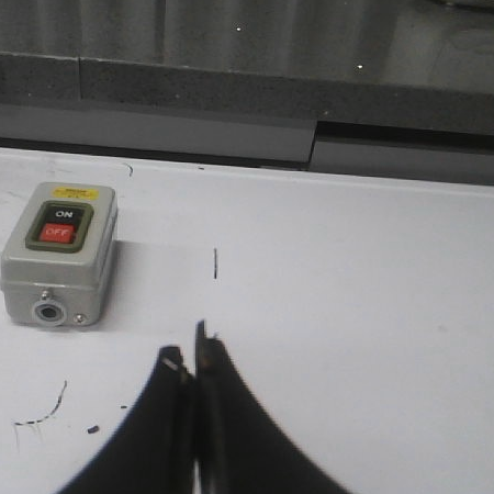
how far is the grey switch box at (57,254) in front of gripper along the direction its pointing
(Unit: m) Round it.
About 0.19 metres
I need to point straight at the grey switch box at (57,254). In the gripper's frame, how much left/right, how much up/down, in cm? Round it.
Left by 8 centimetres, then down by 5 centimetres
